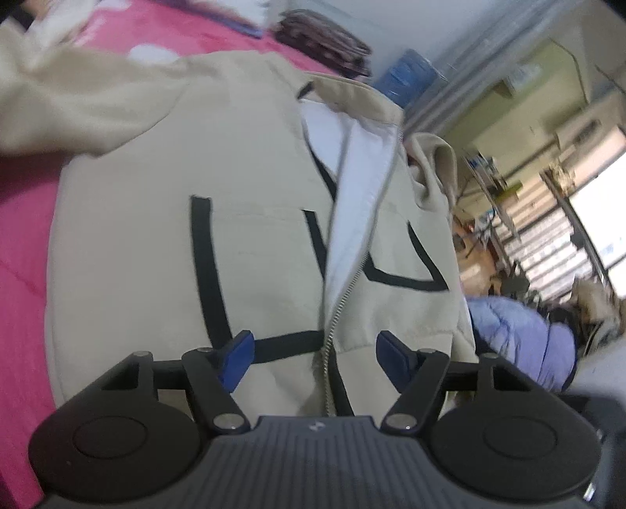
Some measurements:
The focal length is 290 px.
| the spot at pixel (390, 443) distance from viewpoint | 52 millimetres |
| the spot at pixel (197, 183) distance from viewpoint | 192 millimetres |
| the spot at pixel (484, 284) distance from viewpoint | 2027 millimetres |
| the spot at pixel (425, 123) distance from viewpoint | 1499 millimetres |
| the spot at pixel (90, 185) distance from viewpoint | 136 millimetres |
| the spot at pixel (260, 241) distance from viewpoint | 210 millimetres |
